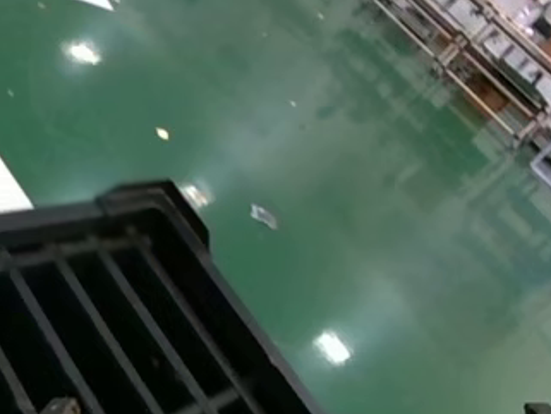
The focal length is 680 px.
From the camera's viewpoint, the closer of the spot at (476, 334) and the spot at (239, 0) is the spot at (476, 334).
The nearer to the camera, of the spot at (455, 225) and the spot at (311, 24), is the spot at (455, 225).
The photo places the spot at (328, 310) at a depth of 2.3 m.
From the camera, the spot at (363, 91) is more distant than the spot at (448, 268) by 1.2 m.
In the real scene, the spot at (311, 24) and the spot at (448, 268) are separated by 2.3 m, point to point.
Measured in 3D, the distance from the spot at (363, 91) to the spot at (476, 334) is 2.0 m.
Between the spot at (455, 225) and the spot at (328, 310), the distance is 1.7 m.
